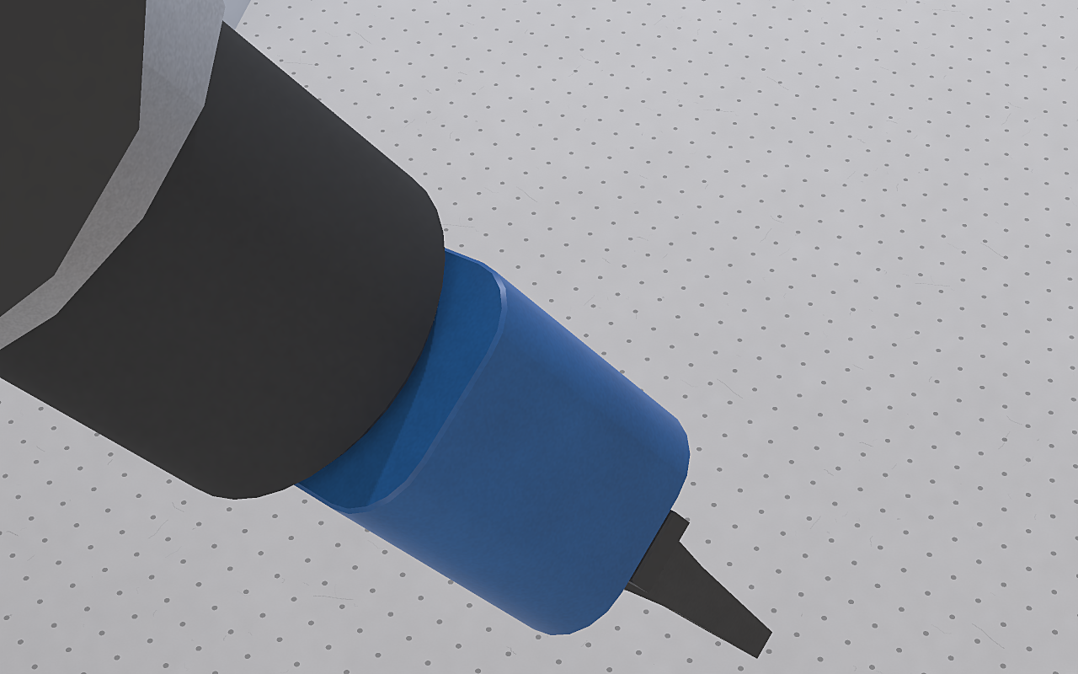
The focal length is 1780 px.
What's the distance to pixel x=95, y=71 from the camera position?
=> 21.4 cm
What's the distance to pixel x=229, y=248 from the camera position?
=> 26.3 cm
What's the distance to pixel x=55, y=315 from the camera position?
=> 25.6 cm
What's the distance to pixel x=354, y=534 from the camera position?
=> 71.5 cm
